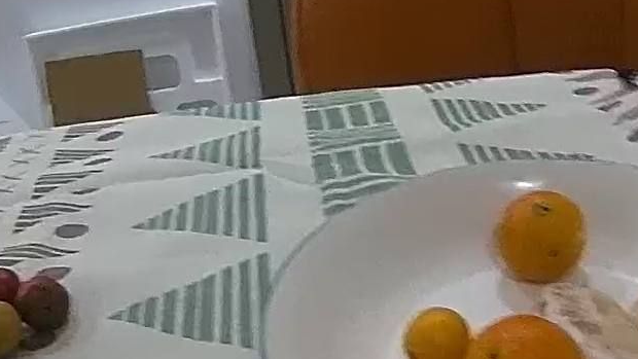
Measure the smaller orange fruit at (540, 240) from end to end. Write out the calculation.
Real size ≈ 3.8 cm
Opposite edges: (540, 191), (540, 282)
Size in the image = 282 - 191 = 91 px
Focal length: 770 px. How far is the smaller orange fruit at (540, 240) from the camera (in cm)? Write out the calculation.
Depth = focal length * real size / size in the image = 770 * 3.8 / 91 = 32.2 cm
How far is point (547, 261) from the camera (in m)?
0.297
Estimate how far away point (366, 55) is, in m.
0.718
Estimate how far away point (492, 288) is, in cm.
31.4
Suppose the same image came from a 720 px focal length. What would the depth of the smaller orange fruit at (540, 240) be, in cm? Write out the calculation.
Depth = focal length * real size / size in the image = 720 * 3.8 / 91 = 30.1 cm
